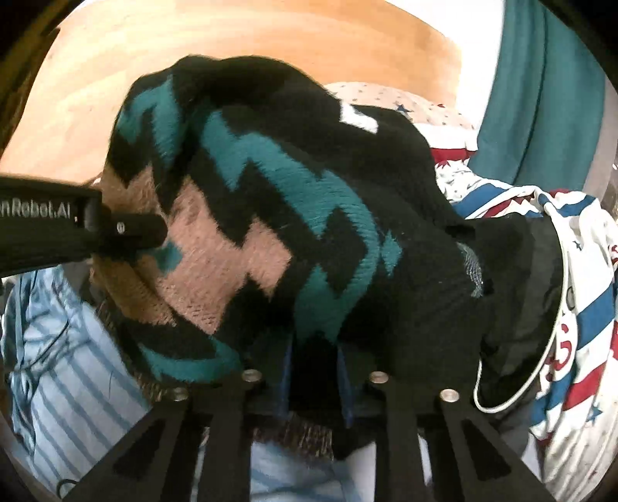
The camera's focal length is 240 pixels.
Weighing the surface at (443, 163) against the surface at (506, 200) for camera distance, the nearer is the surface at (506, 200).
The range from the camera to the surface at (501, 196) is 0.261 metres.
The vector from the surface at (506, 200) to the surface at (501, 196) has a length of 0.011 metres.
The surface at (441, 173) sits 0.305 metres from the camera.
The surface at (441, 173) lies at a distance from the surface at (443, 163) of about 0.029 metres.
